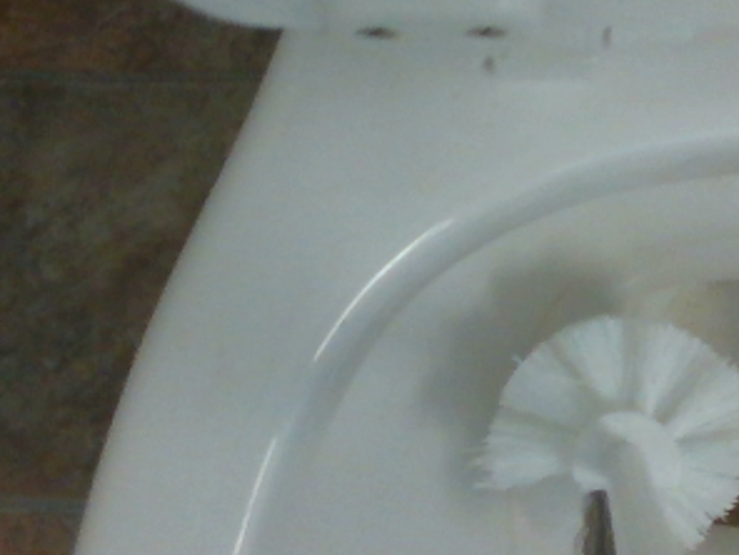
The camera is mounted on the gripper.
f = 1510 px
Depth of the point at (235, 493) from the viewer? A rough figure will do.
About 32 centimetres.

Estimate how far from the lens the point at (488, 378) is. A rough figure will do.
About 44 centimetres.

Need depth of the point at (540, 316) from the camera. A rough figure will do.
About 45 centimetres.

Say how far the point at (707, 548) is from the point at (540, 316). A rough figure will do.
About 13 centimetres.

How much distance separates the camera from the point at (308, 236)? A rough figure will do.
About 32 centimetres.

